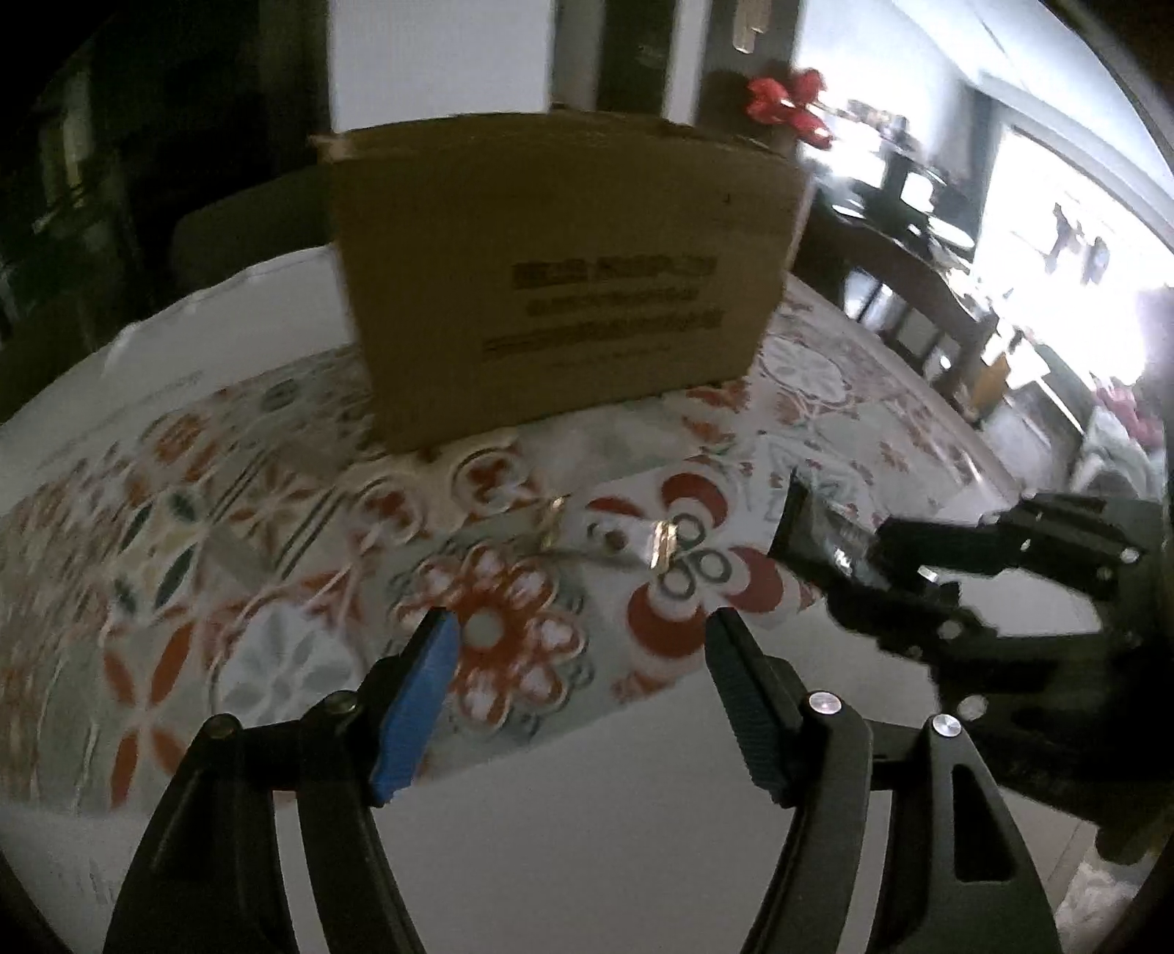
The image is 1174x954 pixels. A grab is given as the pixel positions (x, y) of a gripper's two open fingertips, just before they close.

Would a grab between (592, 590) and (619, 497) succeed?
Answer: Yes

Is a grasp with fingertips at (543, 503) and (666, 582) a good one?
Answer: No

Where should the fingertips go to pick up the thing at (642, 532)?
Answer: [[601, 584], [616, 503]]

